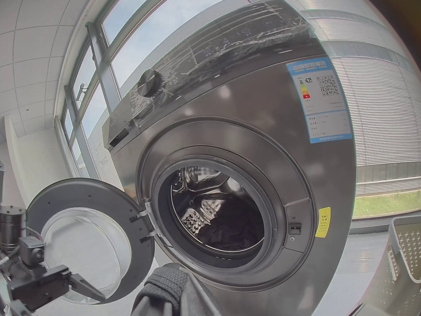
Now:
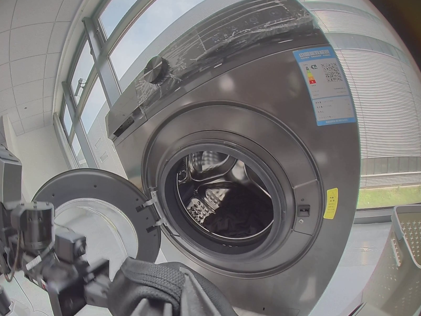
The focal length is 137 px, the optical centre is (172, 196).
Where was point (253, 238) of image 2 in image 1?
[247, 251]
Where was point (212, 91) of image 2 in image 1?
[204, 107]
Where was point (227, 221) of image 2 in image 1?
[221, 233]
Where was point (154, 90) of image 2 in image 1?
[147, 104]
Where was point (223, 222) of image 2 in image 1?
[216, 234]
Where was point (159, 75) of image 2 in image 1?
[151, 89]
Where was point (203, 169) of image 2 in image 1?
[200, 179]
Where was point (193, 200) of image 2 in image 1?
[189, 210]
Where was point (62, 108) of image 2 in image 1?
[63, 111]
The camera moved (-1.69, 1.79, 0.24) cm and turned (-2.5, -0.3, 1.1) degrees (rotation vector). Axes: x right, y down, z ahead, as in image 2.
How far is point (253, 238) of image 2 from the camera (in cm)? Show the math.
Same point in image 1: (247, 251)
Lens distortion: too large to triangulate
Depth by eye ≈ 33.9 cm
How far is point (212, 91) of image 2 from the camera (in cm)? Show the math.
Same point in image 1: (204, 107)
Lens distortion: too large to triangulate
Depth by eye ≈ 18.8 cm
